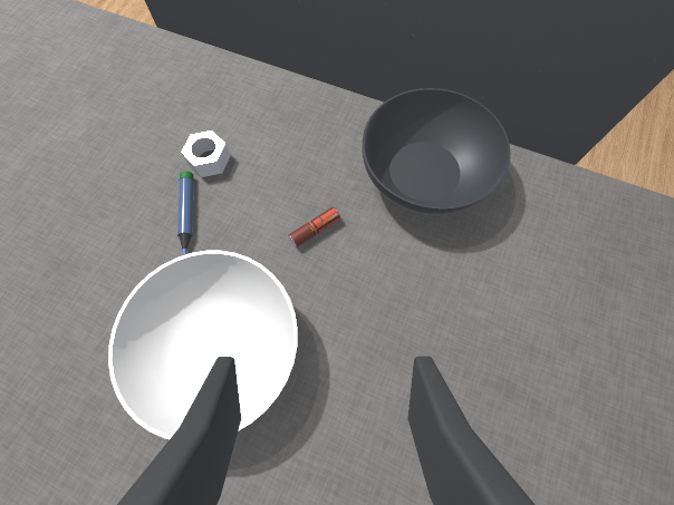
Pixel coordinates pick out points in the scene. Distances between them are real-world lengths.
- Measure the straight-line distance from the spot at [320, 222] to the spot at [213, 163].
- 12.2 centimetres
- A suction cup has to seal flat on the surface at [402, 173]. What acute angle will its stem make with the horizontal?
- 90 degrees
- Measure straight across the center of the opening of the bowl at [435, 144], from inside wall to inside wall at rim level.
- 12.6 centimetres
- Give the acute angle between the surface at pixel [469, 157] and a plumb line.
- 54 degrees
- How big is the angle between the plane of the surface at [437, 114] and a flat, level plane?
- 53 degrees
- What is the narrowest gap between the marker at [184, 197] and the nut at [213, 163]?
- 0.4 centimetres
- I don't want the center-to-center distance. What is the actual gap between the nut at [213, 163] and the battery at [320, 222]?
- 10.2 centimetres
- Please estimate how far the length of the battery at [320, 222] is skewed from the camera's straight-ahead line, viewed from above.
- 52 degrees
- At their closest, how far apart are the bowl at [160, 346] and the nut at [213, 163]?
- 10.4 centimetres
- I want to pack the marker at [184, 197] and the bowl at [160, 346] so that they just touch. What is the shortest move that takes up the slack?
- 3.4 centimetres
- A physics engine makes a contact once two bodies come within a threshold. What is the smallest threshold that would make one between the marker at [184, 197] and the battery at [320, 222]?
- 9.1 centimetres
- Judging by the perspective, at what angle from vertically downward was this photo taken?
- 22 degrees
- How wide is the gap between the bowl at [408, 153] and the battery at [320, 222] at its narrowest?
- 4.1 centimetres
